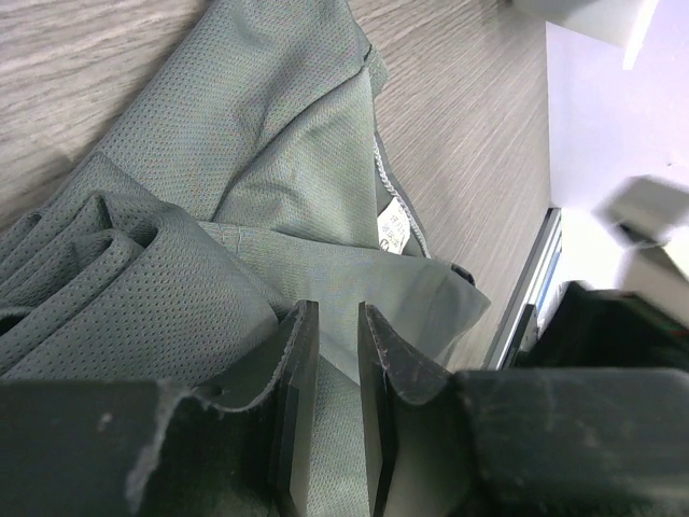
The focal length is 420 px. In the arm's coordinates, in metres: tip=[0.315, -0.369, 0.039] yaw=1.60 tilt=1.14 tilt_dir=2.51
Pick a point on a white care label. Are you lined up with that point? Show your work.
White care label: at (393, 221)
Spot straight below the gripper: (290, 306)
Gap right in the image ≈ 0.074 m
Gap up in the image ≈ 0.033 m
Image right, in the arm's axes = (cos(yaw), sin(yaw)) = (cos(1.60), sin(1.60)) = (-0.029, 1.000)
Image up, in the arm's axes = (-sin(yaw), cos(yaw)) = (-1.000, -0.029)
Move = gap right × image right + gap up × image up = 0.074 × (-0.029, 1.000) + 0.033 × (-1.000, -0.029) = (-0.035, 0.073) m
Target = tip + move = (0.315, -0.369) + (-0.035, 0.073) = (0.280, -0.296) m
Length of the move = √((-0.035)² + 0.073²) = 0.081 m
Lined up (within 0.02 m)? 0.081 ≥ 0.02, so no
